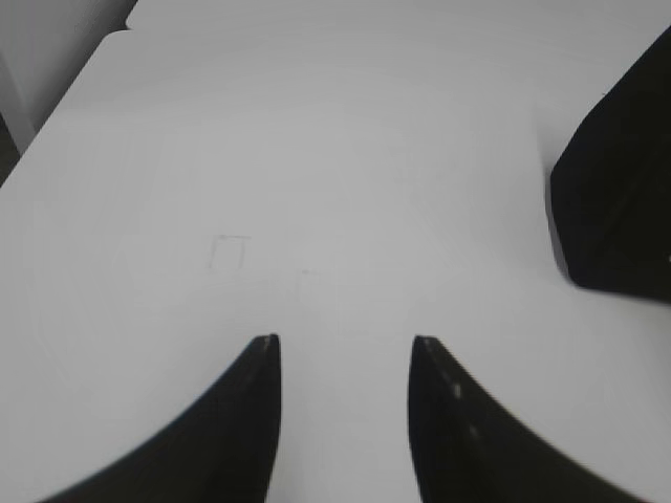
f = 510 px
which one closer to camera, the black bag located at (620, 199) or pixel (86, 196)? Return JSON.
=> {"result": "black bag located at (620, 199)"}
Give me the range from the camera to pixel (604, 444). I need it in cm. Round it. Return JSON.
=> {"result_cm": 27}
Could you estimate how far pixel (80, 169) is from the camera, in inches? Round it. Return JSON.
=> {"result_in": 16}
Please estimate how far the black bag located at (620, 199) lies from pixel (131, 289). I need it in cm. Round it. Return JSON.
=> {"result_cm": 31}
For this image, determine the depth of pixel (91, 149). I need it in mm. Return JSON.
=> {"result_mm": 420}
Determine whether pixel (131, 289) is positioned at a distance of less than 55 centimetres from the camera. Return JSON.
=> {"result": true}
